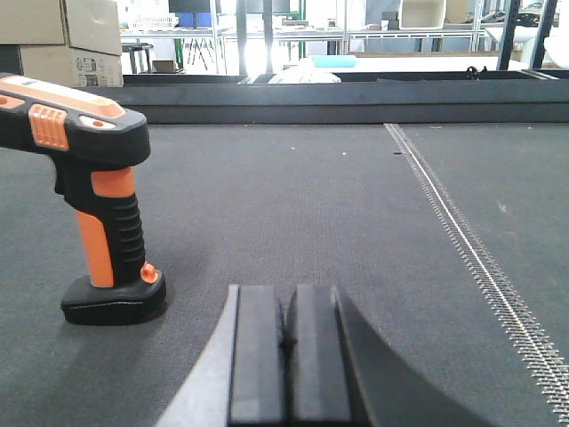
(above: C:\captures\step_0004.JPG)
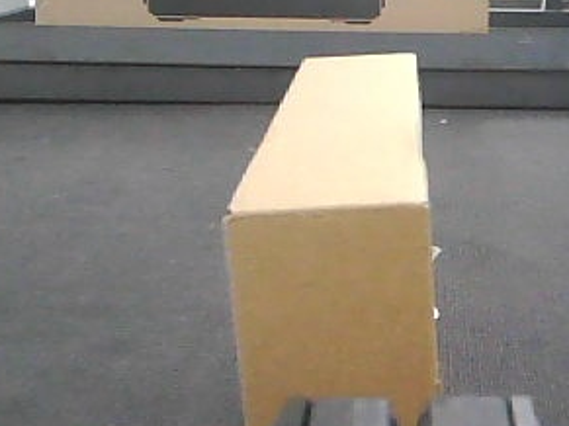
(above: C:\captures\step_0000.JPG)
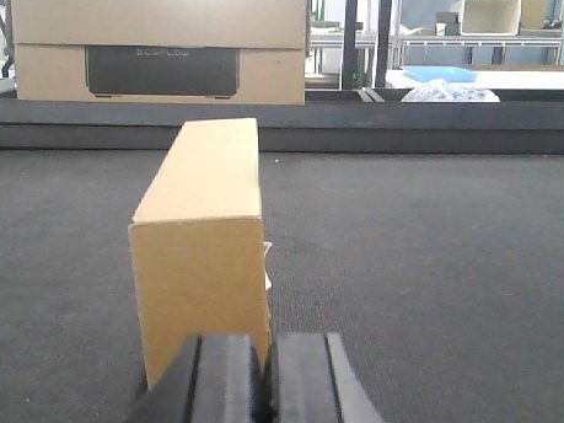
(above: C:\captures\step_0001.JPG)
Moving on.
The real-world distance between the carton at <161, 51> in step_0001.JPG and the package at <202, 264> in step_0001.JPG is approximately 0.749 m.
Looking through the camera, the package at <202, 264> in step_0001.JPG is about 0.285 m away.
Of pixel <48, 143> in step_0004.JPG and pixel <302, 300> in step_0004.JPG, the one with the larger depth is pixel <48, 143> in step_0004.JPG.
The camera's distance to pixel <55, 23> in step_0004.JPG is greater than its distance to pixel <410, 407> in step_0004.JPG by 0.849 m.
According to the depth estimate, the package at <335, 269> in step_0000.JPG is 0.309 m from the camera.
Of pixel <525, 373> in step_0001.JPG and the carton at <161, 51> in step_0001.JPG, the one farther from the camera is the carton at <161, 51> in step_0001.JPG.
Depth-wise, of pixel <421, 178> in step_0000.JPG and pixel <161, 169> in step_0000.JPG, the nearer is pixel <421, 178> in step_0000.JPG.
